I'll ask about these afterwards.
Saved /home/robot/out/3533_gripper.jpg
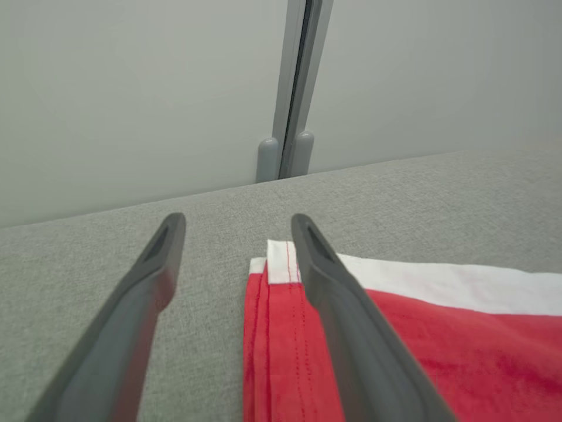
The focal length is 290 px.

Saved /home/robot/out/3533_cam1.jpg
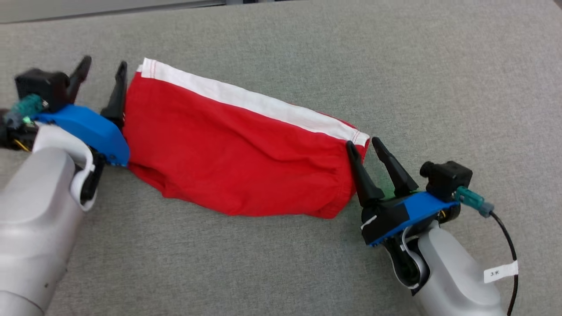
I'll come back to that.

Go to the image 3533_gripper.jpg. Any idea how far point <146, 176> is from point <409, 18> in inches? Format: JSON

{"answer_in": 20.0}

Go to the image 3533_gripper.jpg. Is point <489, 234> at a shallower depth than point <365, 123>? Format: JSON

{"answer": true}

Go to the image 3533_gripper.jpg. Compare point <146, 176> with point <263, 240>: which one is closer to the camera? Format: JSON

{"answer": "point <263, 240>"}

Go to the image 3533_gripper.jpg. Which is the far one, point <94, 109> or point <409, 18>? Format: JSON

{"answer": "point <409, 18>"}

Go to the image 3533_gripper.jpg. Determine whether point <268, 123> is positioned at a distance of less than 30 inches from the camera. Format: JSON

{"answer": true}

